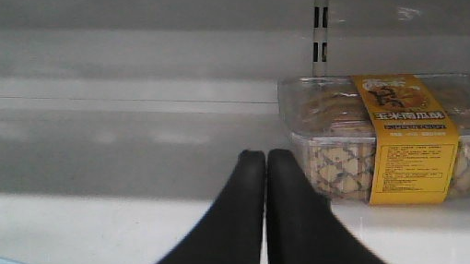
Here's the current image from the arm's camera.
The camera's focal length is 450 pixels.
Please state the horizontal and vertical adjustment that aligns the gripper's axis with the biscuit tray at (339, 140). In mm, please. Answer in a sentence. In gripper coordinates, pointing the fingers straight at the biscuit tray at (339, 140) calls for a shift of 71mm right and 141mm down.
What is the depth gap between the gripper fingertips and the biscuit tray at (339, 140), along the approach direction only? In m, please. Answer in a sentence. Along where the gripper points, the separation between its tips and the biscuit tray at (339, 140) is 0.264m.
